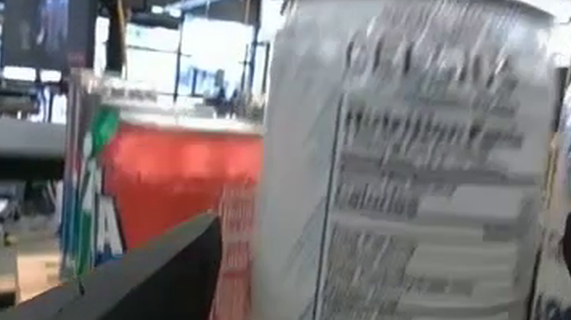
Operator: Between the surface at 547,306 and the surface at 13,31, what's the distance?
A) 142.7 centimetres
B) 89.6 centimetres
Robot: A
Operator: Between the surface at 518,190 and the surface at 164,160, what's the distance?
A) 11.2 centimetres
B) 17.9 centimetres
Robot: A
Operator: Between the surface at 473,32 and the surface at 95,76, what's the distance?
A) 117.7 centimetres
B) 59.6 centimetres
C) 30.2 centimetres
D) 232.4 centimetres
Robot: C
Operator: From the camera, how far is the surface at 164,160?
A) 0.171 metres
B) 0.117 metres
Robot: A
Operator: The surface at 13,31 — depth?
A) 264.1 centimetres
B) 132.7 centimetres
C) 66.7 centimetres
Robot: B
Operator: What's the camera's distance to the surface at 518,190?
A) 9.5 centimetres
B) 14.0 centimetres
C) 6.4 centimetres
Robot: A
